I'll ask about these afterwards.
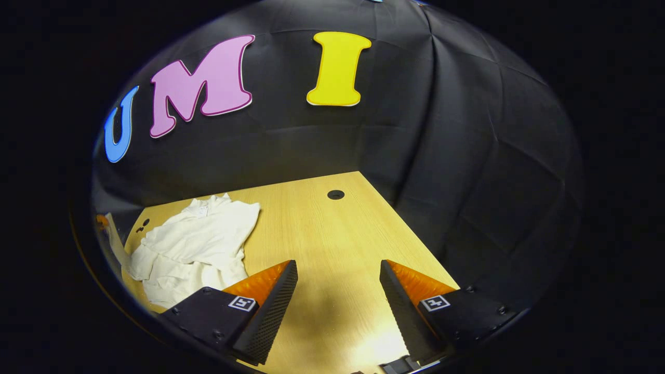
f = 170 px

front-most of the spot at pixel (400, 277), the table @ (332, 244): The spot at pixel (400, 277).
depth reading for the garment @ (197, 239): 34.2 cm.
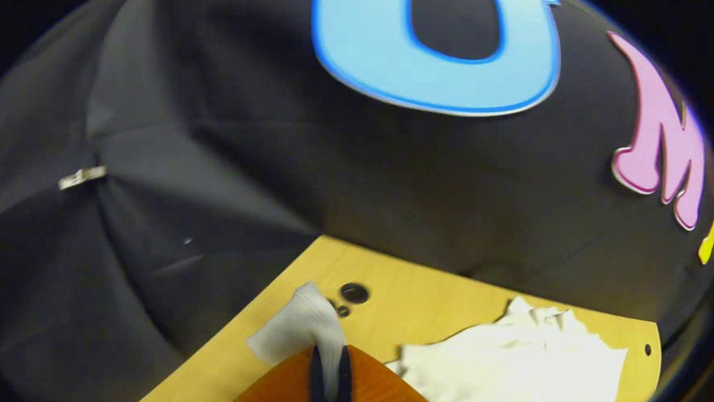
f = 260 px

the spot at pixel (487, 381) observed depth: 25.3 cm.
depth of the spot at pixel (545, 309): 35.7 cm.
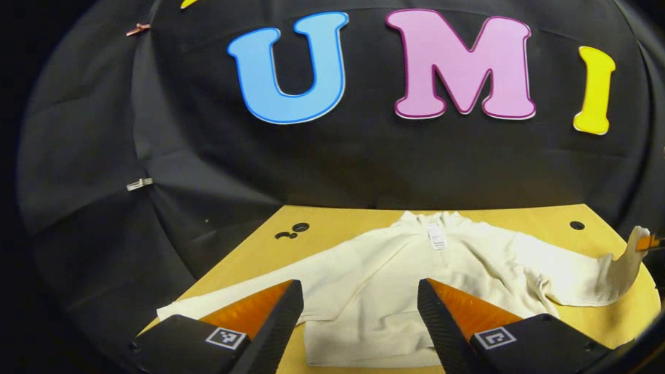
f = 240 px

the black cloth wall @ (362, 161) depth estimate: 60.4 cm.
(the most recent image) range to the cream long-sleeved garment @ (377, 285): 42.2 cm.
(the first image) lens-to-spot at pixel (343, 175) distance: 69.7 cm.
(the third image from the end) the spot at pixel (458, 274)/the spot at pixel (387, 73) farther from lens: The spot at pixel (458, 274).
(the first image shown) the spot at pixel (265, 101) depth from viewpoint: 38.6 cm.
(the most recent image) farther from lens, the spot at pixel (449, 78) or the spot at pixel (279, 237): The spot at pixel (279, 237).
